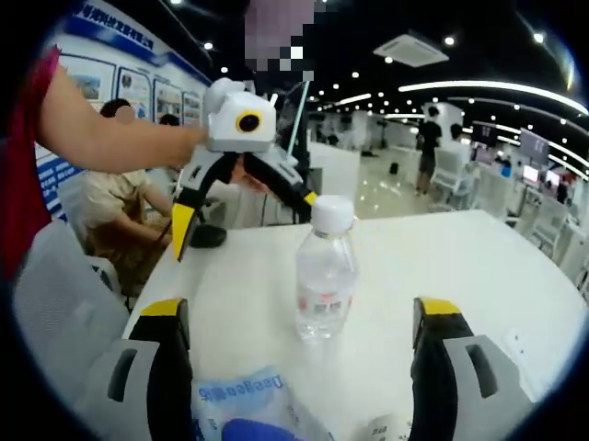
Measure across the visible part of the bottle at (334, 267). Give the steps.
Actual span ≈ 5.5 cm
Opposite edges: (296, 267), (358, 267)
Span in pixels = 358 - 296 = 62 px
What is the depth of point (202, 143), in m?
0.20
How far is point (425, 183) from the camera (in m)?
2.80
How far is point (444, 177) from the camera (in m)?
2.10
